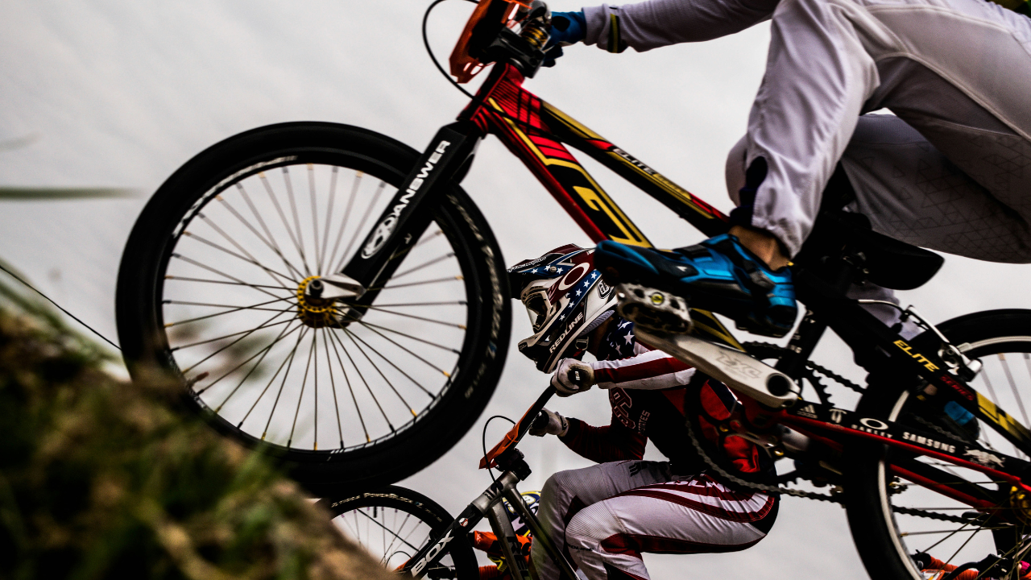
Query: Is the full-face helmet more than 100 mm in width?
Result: yes
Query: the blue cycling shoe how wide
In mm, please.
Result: 110
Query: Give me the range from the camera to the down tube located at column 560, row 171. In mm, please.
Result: 1156
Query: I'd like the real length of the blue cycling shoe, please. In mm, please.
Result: 236
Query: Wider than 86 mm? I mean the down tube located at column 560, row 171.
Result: no
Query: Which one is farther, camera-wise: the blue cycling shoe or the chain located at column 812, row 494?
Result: chain
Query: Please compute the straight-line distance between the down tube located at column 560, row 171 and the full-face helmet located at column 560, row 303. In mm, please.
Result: 694
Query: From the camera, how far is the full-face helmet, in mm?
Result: 1823
